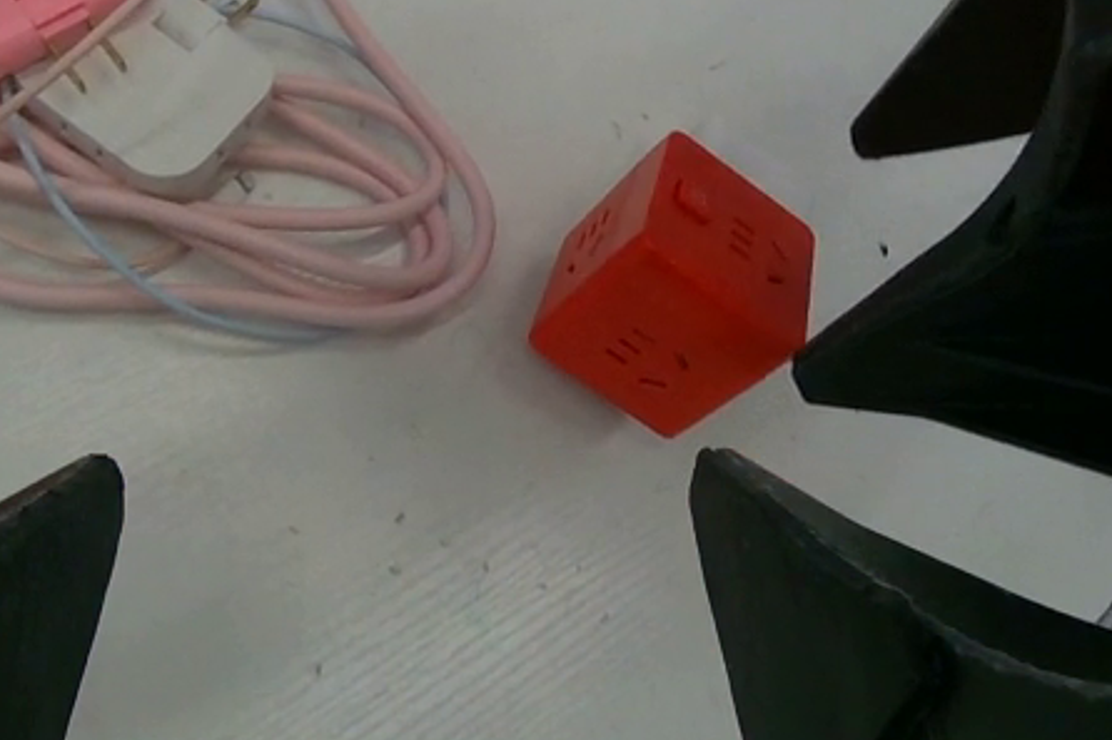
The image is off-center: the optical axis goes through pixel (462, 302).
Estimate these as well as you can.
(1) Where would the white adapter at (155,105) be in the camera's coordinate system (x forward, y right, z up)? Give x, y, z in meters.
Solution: 0.275, -0.087, 0.056
